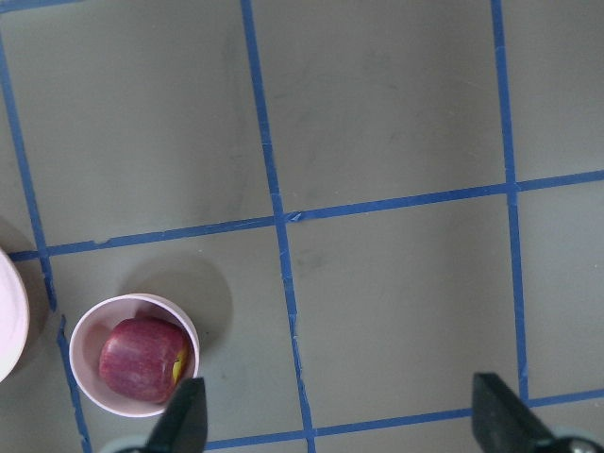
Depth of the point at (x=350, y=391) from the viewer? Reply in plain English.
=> About 18.5 inches.
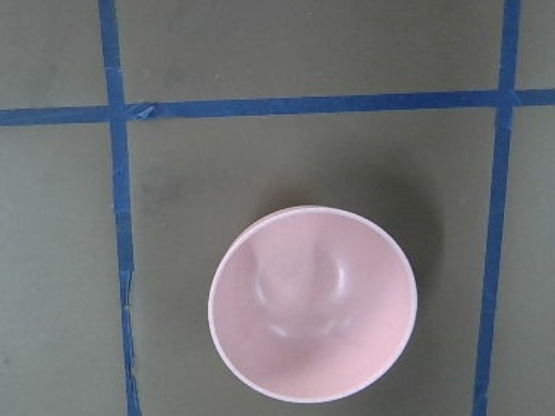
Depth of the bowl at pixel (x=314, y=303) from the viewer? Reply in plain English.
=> About 17.4 inches.
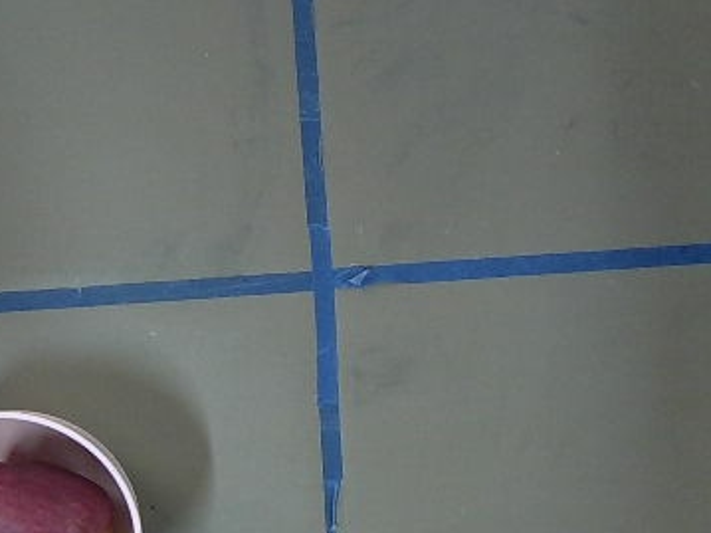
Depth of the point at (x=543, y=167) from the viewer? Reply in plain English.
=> About 17.8 inches.
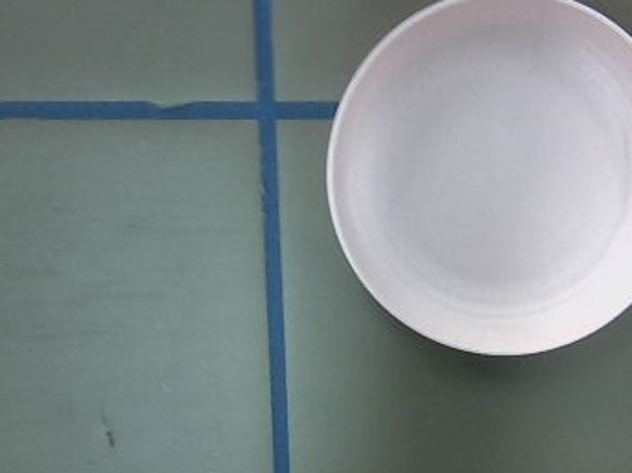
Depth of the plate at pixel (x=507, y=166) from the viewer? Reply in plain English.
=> About 19.2 inches.
